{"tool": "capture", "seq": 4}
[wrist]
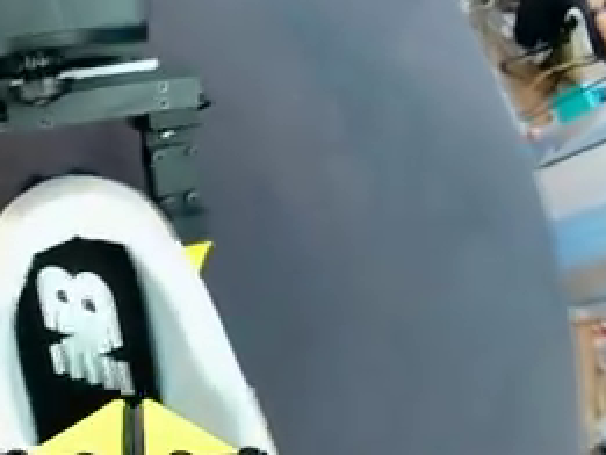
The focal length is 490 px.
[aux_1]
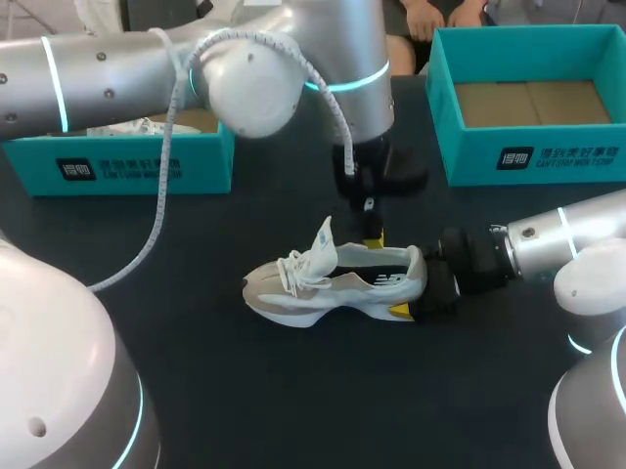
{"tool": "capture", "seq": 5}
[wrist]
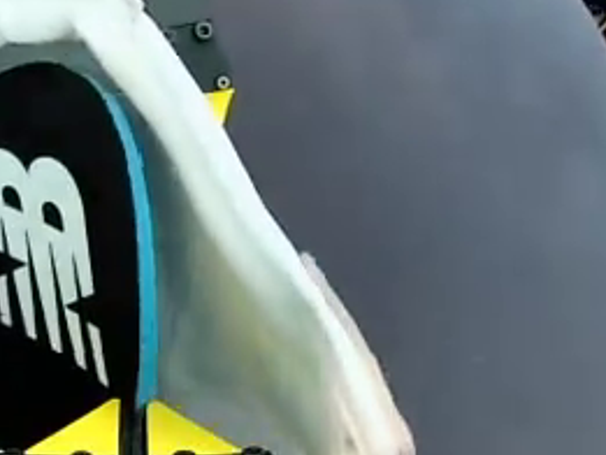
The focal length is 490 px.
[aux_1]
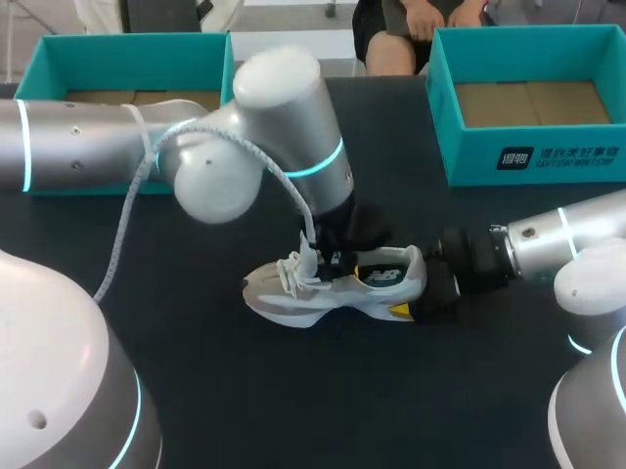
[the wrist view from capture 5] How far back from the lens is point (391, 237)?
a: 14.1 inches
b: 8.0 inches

b: 8.0 inches

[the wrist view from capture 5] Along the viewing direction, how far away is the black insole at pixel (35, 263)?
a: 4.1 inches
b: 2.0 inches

a: 4.1 inches

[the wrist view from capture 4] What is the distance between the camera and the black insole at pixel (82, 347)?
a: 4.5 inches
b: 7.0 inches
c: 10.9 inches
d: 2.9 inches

b: 7.0 inches

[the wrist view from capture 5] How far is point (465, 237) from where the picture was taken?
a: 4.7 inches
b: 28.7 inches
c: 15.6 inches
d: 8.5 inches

d: 8.5 inches

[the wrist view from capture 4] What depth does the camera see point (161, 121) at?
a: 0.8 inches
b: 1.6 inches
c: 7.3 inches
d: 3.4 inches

c: 7.3 inches

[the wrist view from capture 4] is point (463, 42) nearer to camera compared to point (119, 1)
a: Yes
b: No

b: No

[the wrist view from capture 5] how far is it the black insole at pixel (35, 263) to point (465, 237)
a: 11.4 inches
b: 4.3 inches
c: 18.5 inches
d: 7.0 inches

d: 7.0 inches

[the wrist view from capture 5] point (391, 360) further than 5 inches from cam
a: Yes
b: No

a: Yes

